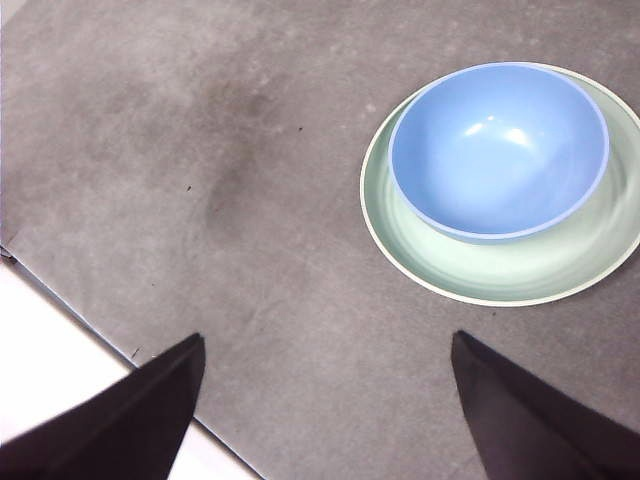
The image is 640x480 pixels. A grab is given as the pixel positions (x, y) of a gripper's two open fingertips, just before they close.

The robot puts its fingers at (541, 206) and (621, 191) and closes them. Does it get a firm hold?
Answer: No

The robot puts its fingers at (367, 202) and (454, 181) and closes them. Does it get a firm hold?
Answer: Yes

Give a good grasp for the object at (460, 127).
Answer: [[391, 114], [466, 138]]

